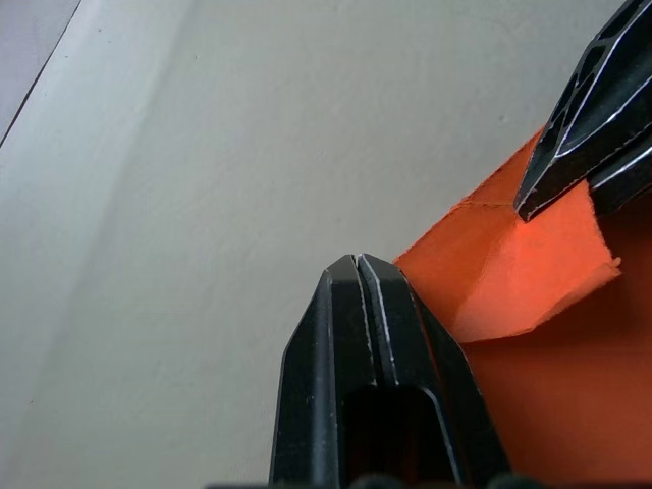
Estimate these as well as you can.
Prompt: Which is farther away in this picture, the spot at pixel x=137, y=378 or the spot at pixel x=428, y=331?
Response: For the spot at pixel x=137, y=378 versus the spot at pixel x=428, y=331, the deeper object is the spot at pixel x=137, y=378.

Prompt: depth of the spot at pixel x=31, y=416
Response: The camera sees the spot at pixel x=31, y=416 at a depth of 103 millimetres.

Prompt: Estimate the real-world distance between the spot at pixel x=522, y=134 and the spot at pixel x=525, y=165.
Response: Going straight from the spot at pixel x=522, y=134 to the spot at pixel x=525, y=165 covers 9 millimetres.

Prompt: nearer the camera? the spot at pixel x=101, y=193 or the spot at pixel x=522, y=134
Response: Between the spot at pixel x=101, y=193 and the spot at pixel x=522, y=134, the one more in the foreground is the spot at pixel x=522, y=134.

